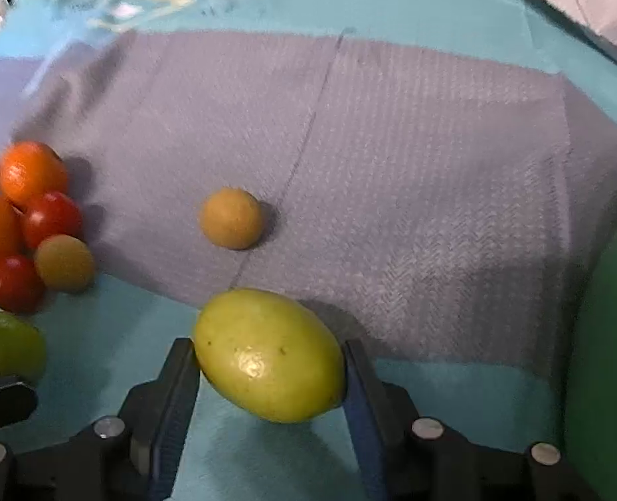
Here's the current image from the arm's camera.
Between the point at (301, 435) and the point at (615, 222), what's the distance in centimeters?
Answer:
15.4 centimeters
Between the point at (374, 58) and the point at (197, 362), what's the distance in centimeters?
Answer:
17.5 centimeters
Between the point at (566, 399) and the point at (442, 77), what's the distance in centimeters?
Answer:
16.0 centimeters
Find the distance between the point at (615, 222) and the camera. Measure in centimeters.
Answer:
I'd estimate 14.0 centimeters.
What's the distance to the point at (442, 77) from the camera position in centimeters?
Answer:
Maybe 19.0 centimeters.
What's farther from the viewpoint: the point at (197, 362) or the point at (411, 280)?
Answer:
Probably the point at (411, 280).
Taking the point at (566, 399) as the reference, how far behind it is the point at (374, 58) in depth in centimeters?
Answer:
9.6 centimeters farther.
